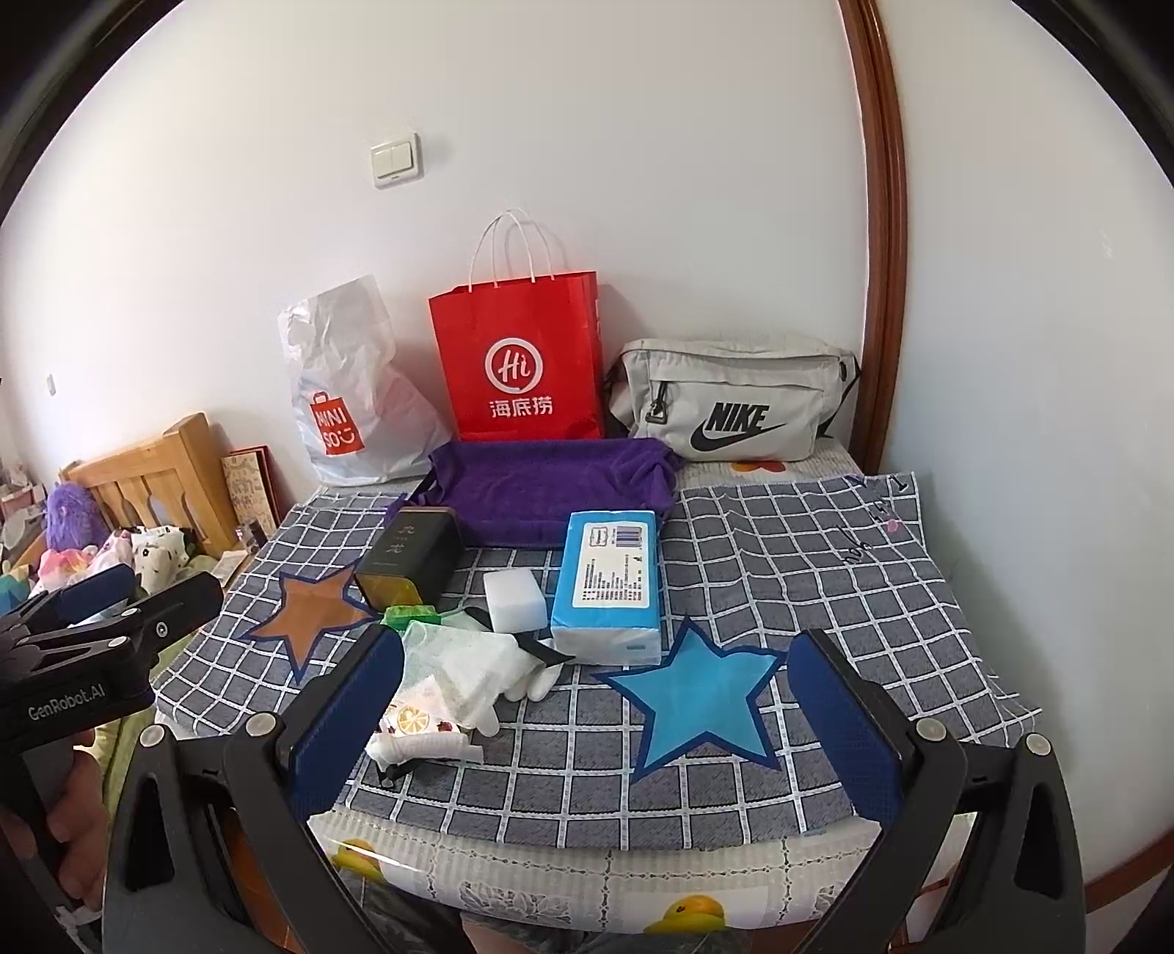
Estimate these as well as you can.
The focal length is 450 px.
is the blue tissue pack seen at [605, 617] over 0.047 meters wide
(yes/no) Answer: yes
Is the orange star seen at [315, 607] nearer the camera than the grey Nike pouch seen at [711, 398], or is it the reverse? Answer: The orange star sits closer.
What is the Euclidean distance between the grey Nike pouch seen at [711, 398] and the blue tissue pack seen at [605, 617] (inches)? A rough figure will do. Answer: The distance is about 15 inches.
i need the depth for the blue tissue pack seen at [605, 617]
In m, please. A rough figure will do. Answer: Maybe 0.36 meters.
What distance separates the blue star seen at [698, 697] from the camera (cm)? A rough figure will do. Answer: Close to 34 centimeters.
